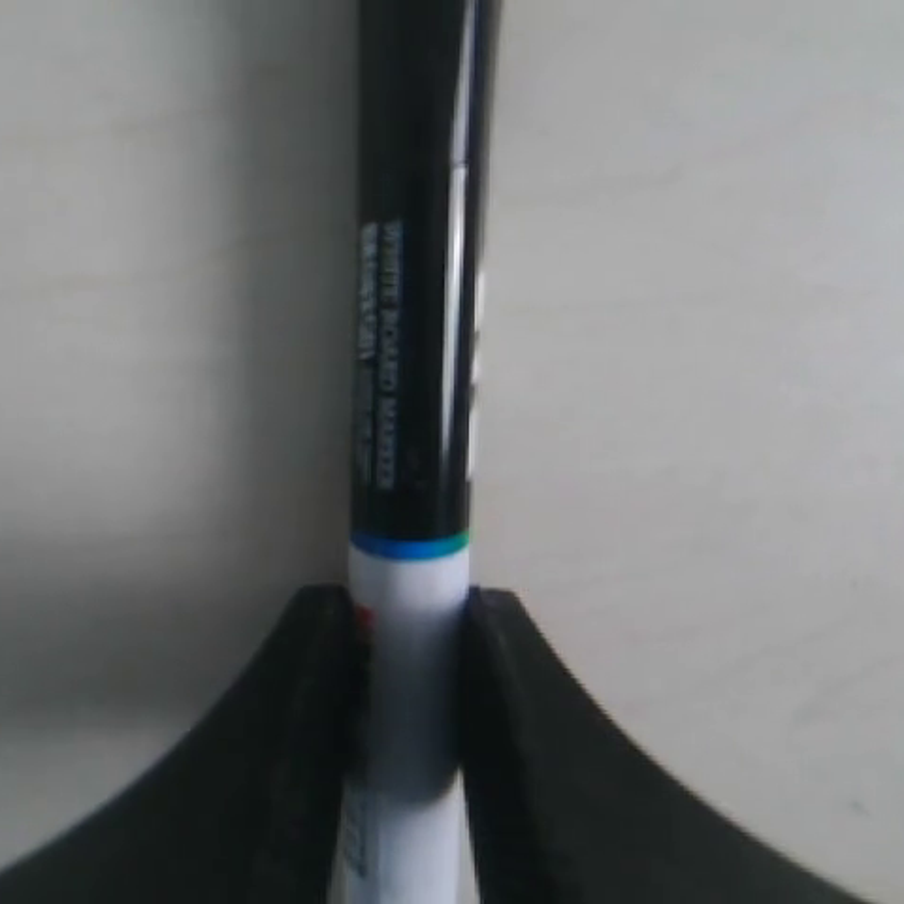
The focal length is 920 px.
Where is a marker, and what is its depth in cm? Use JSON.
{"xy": [428, 51], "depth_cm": 9.3}
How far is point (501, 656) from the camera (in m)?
0.096
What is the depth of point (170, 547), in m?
0.118
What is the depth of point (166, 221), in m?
0.108
